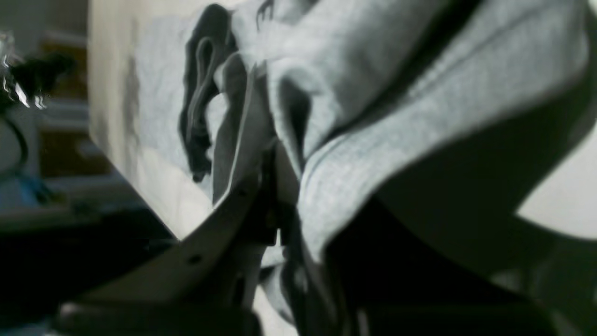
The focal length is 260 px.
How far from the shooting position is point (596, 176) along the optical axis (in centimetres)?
9.9

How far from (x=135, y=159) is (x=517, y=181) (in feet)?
1.74

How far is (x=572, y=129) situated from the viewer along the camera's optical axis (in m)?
0.10

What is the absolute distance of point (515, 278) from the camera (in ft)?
0.35

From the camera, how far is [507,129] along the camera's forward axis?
0.11 metres

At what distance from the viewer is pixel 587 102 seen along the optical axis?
9.3 cm

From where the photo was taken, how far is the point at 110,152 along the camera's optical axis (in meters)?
0.59

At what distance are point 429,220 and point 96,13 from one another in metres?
0.91

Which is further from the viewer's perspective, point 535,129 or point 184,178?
point 184,178

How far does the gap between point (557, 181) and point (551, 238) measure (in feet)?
0.08

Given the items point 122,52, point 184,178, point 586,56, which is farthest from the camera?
point 122,52

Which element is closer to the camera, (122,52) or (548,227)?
(548,227)

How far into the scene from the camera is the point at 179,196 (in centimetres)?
34.7

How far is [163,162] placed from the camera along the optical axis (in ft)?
1.25

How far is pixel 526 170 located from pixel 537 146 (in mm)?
10

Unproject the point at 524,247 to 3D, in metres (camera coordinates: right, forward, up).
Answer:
(0.094, 0.105, -0.033)

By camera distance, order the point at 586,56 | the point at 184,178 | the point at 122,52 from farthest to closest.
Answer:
the point at 122,52
the point at 184,178
the point at 586,56

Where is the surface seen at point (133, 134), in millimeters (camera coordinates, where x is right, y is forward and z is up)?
(-306, 471, 63)

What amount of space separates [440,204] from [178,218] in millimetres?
330

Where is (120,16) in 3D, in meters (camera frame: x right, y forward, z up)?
(-0.367, 0.518, 0.312)

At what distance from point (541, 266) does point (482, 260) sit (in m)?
0.02

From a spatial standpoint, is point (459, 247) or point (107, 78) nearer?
point (459, 247)

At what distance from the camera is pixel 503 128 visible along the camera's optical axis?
0.11 metres
